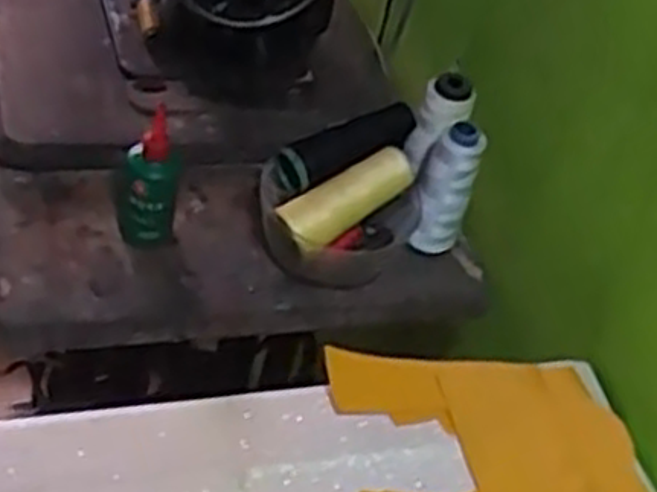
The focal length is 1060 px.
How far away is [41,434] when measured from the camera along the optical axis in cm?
65.7

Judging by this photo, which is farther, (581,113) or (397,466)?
(581,113)

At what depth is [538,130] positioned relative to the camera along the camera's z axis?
920 mm

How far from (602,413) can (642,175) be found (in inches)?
6.79

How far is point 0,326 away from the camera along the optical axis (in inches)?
29.23

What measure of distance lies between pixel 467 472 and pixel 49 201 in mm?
383

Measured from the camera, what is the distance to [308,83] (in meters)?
0.980

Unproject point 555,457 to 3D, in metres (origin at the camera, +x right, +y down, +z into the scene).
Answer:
(0.151, 0.142, 0.722)

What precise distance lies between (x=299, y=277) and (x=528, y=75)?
0.927 feet

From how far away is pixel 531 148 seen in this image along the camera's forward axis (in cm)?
92.8

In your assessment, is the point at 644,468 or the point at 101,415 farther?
the point at 644,468

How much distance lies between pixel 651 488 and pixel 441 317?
0.205 meters

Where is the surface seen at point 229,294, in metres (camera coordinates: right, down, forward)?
(-0.074, 0.036, 0.791)

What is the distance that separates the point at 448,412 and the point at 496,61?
0.362m

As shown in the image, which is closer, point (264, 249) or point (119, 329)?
point (119, 329)

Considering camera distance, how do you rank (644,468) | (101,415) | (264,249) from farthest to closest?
(264,249) → (644,468) → (101,415)

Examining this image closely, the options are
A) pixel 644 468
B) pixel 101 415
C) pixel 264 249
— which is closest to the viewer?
pixel 101 415

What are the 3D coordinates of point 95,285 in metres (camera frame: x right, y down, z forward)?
(-0.169, 0.029, 0.759)

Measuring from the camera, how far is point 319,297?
2.667ft

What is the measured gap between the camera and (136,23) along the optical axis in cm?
97.0

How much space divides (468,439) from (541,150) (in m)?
0.300

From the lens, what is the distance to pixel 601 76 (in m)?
0.834

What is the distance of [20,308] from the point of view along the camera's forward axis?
2.452ft
